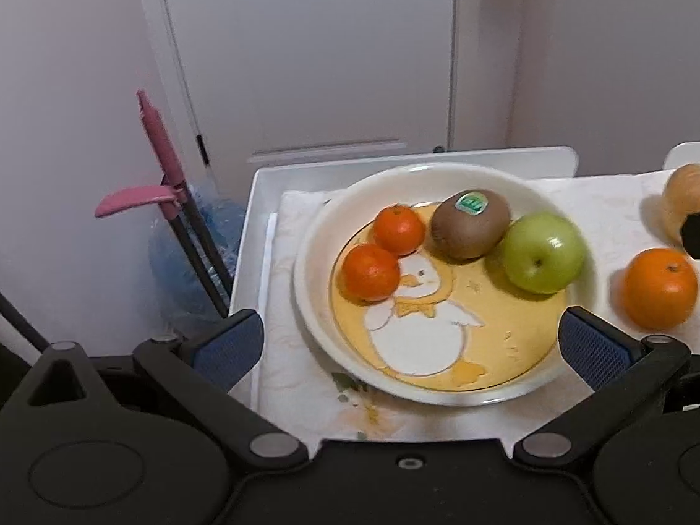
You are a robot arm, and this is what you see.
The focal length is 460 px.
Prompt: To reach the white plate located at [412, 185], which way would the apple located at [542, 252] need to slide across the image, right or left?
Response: left

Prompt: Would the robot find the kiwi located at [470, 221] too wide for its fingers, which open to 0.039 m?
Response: Yes

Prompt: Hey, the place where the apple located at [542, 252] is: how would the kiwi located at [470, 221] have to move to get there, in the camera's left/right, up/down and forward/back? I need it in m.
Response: right by 0.042; down by 0.019; back by 0.029

